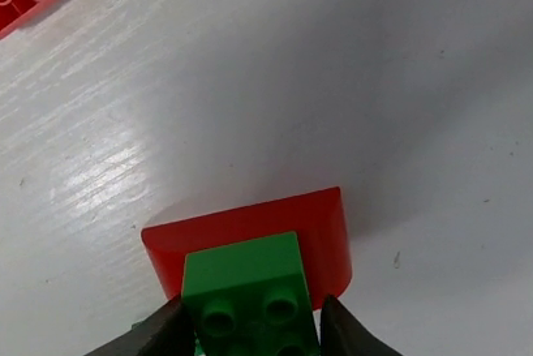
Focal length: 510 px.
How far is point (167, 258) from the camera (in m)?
0.152
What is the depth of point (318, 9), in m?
0.128
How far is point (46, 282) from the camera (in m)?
0.169
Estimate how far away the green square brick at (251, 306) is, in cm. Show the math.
True span ≈ 3.0 cm
Opposite edges: (193, 319), (308, 295)
Apparent span = √((308 − 193)² + (319 − 295)²) = 117 px
Distance = focal length × true span / apparent span = 510 × 3.0 / 117 = 13.1 cm
